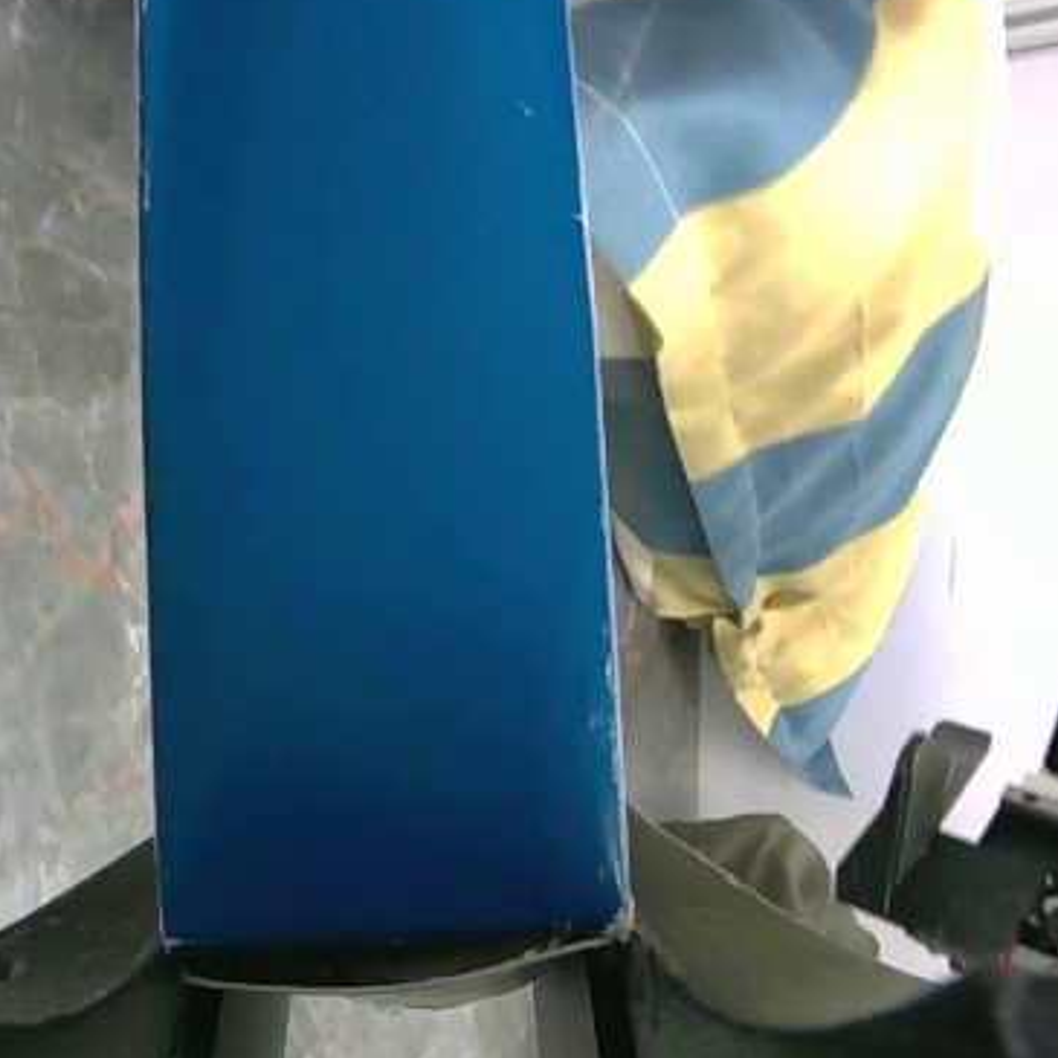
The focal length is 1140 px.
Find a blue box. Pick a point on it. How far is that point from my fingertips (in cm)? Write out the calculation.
Where the fingertips would meet: at (412, 752), depth: about 14.9 cm
Blue box: at (386, 734), depth: about 7.9 cm
Ahead = object depth - fingertip depth = 7.9 - 14.9 = -7.0 cm
Right of the fingertips: about -0.1 cm
Down from the fingertips: about -1.0 cm
Distance = sqrt(ahead^2 + right^2 + down^2) = sqrt((-7.0)^2 + (-0.1)^2 + (-1.0)^2) = 7.1 cm
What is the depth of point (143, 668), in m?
0.273
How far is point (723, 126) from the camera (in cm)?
25.1
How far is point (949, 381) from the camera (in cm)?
48.4
